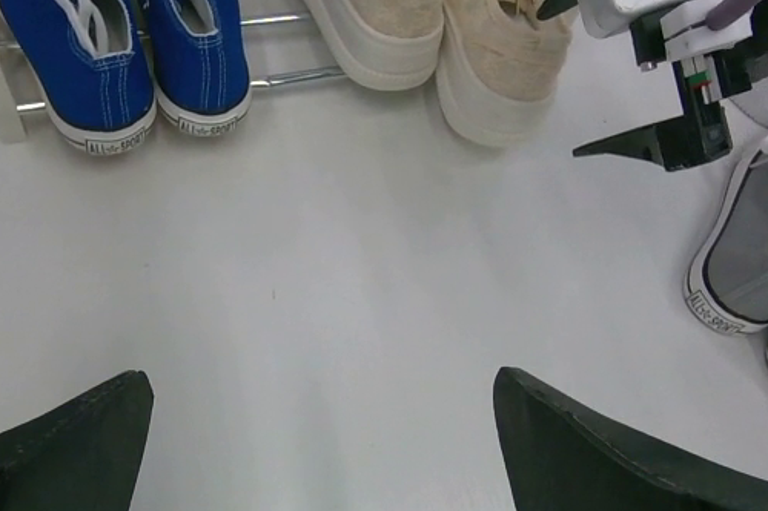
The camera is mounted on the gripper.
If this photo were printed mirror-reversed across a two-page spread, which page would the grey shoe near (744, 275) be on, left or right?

Left.

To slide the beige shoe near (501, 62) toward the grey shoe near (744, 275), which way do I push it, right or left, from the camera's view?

Right.

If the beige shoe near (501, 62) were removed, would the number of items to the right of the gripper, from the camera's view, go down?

Yes.

